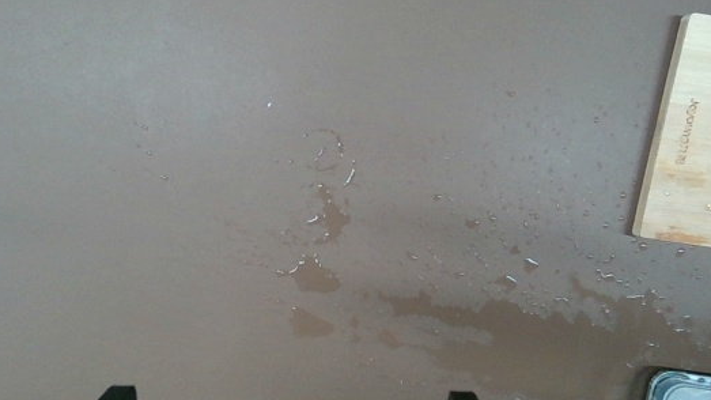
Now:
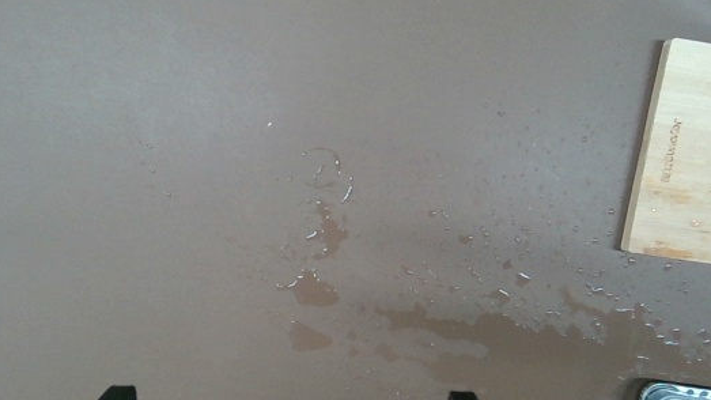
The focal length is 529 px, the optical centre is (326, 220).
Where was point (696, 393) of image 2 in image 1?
[707, 382]
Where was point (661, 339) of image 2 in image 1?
[672, 326]
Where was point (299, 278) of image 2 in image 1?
[300, 263]
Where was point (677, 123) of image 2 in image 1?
[694, 102]
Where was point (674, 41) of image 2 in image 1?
[693, 16]
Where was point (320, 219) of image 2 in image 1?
[321, 203]
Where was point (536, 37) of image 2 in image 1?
[547, 12]
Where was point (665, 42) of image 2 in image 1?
[683, 18]
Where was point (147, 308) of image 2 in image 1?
[144, 294]
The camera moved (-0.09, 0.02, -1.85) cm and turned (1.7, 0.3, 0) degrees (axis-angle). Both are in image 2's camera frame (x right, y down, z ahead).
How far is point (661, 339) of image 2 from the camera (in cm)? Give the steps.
In image 1: (672, 326)
Lens distortion: small
Corrected for the turn = (672, 326) rotated by (-1.7, -0.3, 0) degrees = (670, 342)
Disparity in x = 670 - 661 = 9 px, too small to triangulate
Depth ≈ 62.4 cm
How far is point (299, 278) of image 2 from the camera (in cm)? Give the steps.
In image 1: (300, 263)
Lens distortion: small
Corrected for the turn = (300, 263) rotated by (-1.7, -0.3, 0) degrees = (297, 279)
Disparity in x = 297 - 299 = -2 px, too small to triangulate
Depth ≈ 60.3 cm
